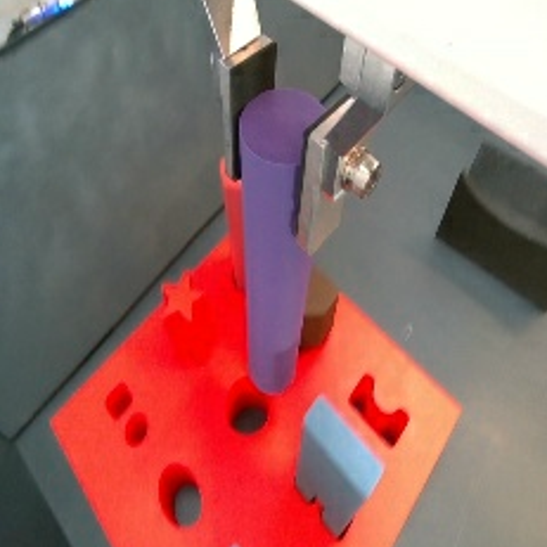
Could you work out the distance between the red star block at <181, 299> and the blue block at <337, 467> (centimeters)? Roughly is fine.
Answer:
15 centimetres
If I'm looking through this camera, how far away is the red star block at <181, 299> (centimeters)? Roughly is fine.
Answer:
28 centimetres
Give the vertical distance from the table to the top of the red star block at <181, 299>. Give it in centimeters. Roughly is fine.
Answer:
10 centimetres
